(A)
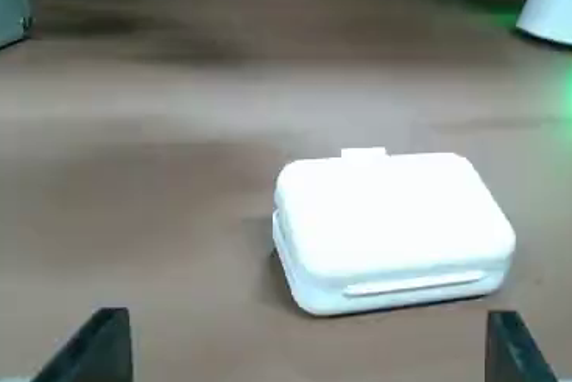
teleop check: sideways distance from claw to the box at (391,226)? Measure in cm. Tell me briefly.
About 2.8 cm to the right, I think.
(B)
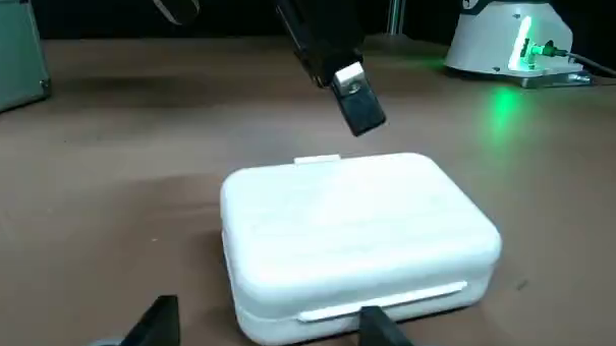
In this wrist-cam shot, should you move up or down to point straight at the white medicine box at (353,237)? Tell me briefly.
Needs to go up.
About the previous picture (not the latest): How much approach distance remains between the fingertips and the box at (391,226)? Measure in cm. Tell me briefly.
The box at (391,226): 12.2 cm.
